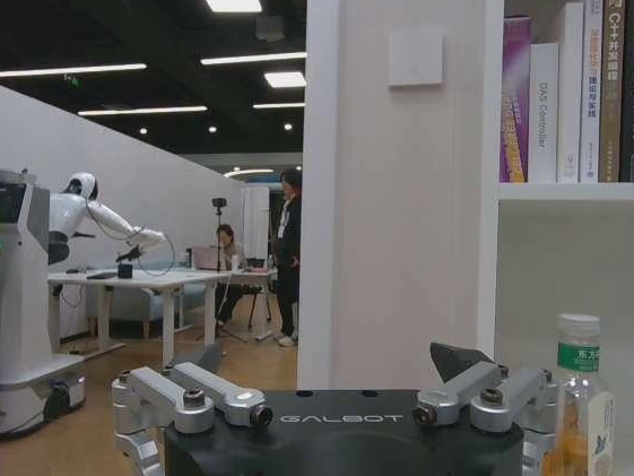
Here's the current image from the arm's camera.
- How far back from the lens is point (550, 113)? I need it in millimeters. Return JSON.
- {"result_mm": 522}
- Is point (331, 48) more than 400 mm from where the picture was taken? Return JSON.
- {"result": true}
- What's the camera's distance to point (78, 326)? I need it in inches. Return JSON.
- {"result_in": 159.7}
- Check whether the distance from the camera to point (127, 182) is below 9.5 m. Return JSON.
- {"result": true}
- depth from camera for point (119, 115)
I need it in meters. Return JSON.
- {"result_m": 7.275}
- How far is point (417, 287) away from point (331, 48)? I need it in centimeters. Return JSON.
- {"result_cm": 42.2}
